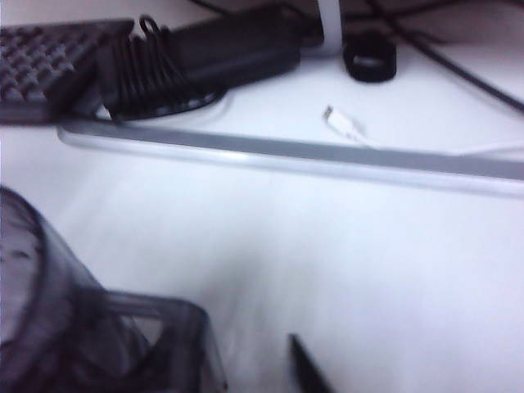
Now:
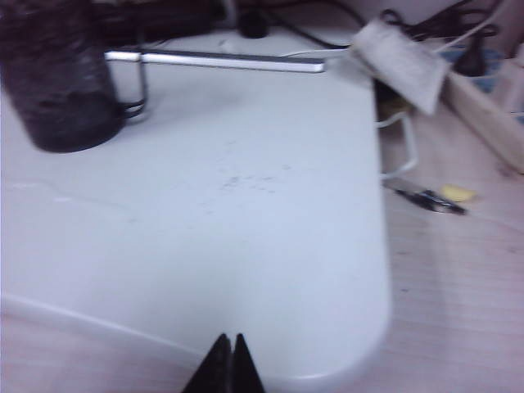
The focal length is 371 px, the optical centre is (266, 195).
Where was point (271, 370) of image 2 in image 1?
out of view
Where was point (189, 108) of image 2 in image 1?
[312, 336]
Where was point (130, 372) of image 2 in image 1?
out of view
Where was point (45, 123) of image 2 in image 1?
out of view
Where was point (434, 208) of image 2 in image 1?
out of view
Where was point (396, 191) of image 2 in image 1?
out of view
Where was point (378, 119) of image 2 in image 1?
out of view
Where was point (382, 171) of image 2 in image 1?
out of view
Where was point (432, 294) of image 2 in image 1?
out of view
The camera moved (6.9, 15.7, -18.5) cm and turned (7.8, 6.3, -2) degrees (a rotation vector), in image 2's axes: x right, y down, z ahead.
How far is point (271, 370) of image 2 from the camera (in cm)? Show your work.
In image 1: out of view, so can't triangulate
Estimated depth ≈ 15.2 cm
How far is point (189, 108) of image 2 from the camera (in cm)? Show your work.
In image 1: (312, 336)
Lens distortion: small
Without the rotation = (312, 336) rotated by (-7.8, -6.3, 2) degrees = (266, 397)
Disparity in y = 397 − 108 = 289 px
Pixels from centre = 397 − 195 = 202 px
Depth = (focal length × move down − pixels from centre × move ahead) ÷ disparity = (371 × 15.7 − 202 × (-18.5)) ÷ 289 = (5824.7 − (-3737)) ÷ 289 = 9561.7 ÷ 289 = 33.1 cm
